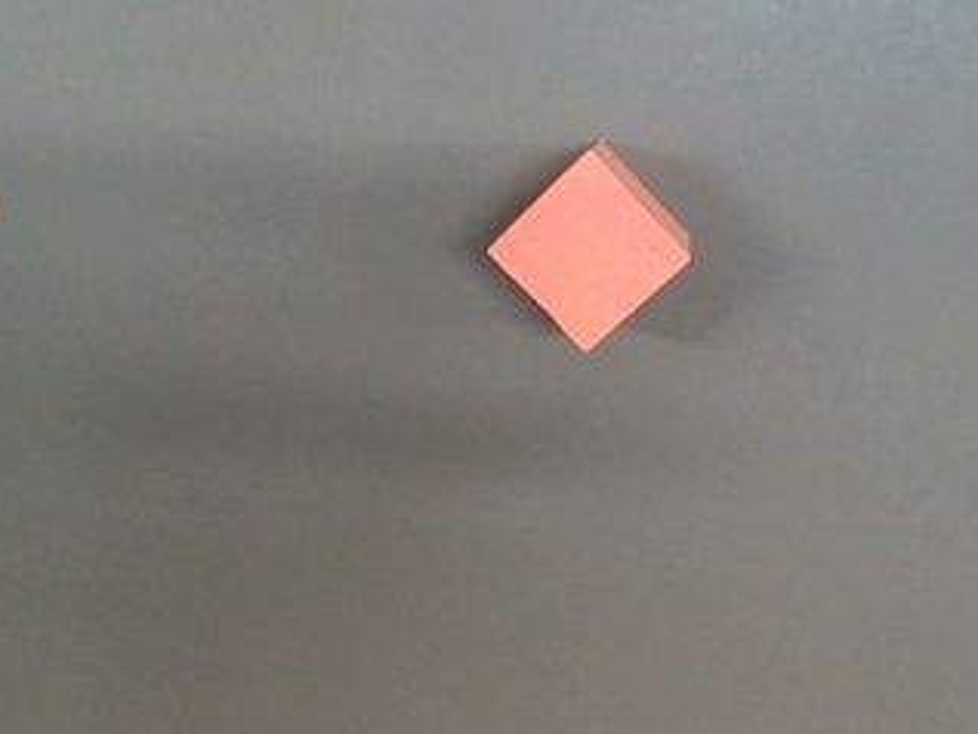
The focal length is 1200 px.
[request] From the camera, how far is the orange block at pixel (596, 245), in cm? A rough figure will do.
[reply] The camera is 48 cm from the orange block at pixel (596, 245).
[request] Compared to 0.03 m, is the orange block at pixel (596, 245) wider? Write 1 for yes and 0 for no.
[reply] 1
